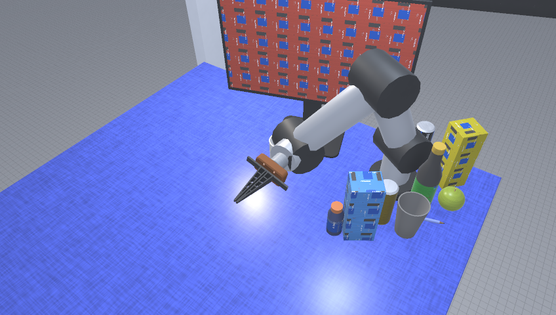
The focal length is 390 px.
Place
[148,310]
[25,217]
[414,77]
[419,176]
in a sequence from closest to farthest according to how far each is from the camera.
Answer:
[414,77], [148,310], [419,176], [25,217]

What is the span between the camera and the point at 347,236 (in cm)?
100.9

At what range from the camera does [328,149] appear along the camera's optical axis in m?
1.257

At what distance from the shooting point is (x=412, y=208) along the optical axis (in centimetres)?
102.2

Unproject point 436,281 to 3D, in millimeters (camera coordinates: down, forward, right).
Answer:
(298, 935, 382)

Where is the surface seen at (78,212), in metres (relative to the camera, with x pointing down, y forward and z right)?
(0.156, 1.110, -0.569)

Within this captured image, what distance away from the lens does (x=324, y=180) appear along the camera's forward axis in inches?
46.36

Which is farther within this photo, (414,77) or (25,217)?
(25,217)

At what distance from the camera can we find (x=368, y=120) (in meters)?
2.546

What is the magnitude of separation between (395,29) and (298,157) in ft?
1.335

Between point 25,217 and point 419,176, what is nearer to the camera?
point 419,176

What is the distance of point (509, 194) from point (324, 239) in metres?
1.530

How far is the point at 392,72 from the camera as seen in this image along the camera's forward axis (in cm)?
80.3

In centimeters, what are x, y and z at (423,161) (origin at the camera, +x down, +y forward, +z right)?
(1.0, 103.9, 38.9)

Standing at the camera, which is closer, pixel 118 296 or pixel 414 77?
pixel 414 77

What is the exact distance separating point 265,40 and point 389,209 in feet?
1.907

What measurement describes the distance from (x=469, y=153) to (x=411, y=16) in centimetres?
39.8

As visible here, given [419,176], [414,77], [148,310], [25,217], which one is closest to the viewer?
[414,77]

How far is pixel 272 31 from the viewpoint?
1086 mm

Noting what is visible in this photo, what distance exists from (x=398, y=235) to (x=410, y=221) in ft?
0.283

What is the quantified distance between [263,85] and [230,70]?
0.371 feet

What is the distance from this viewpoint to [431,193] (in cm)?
101.5

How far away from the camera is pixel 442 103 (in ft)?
8.723
